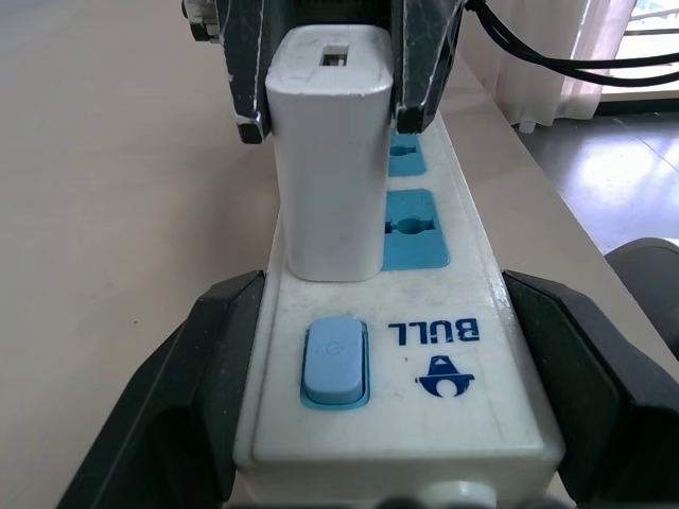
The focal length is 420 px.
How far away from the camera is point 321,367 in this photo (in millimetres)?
76

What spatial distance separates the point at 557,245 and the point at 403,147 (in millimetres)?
68

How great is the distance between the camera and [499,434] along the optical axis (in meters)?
0.069

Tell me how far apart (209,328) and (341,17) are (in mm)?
78

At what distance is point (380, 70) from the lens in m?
0.069

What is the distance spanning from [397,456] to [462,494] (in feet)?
0.042

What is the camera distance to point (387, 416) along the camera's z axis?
71mm

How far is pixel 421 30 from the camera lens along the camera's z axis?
68mm

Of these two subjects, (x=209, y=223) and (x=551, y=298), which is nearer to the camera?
(x=551, y=298)

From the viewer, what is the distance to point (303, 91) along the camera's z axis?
0.064 m

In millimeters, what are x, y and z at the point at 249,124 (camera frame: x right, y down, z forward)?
(-15, -22, 69)

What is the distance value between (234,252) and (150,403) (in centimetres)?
9.6

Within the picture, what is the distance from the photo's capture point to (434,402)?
2.84 inches

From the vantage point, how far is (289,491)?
0.074 meters

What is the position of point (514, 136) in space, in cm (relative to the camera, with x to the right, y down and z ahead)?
(8.9, -6.1, 21.1)

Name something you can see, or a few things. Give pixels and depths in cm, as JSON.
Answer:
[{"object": "white charger", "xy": [329, 171], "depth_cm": 7.3}, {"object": "blue switch", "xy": [335, 364], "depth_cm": 7.6}, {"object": "power strip", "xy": [425, 351], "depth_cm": 7.6}]
